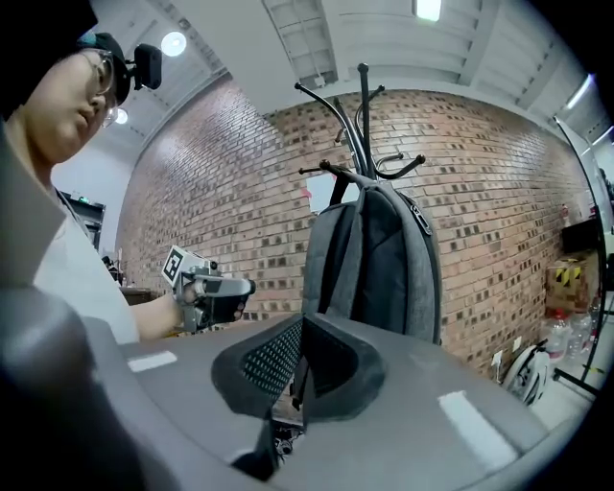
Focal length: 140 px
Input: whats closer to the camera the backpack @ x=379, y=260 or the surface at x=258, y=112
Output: the backpack @ x=379, y=260
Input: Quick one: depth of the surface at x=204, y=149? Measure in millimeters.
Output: about 1200 millimeters
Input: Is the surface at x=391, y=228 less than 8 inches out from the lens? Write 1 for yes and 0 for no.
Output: 1
